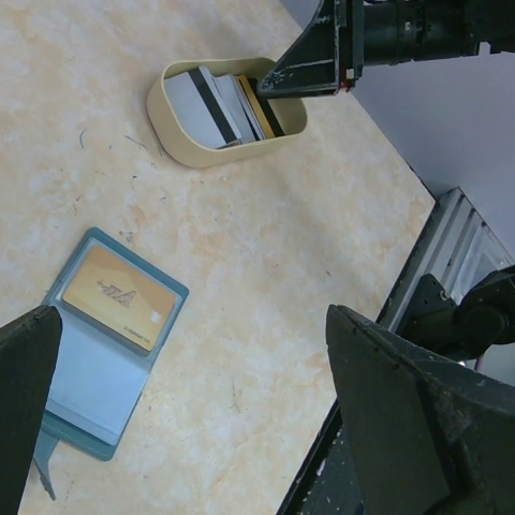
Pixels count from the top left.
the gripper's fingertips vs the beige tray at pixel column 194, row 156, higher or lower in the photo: Lower
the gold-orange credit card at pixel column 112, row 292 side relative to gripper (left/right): Left
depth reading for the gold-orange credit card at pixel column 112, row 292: 38 centimeters
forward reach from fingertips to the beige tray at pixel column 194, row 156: 28 centimeters
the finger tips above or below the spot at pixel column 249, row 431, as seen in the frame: Above
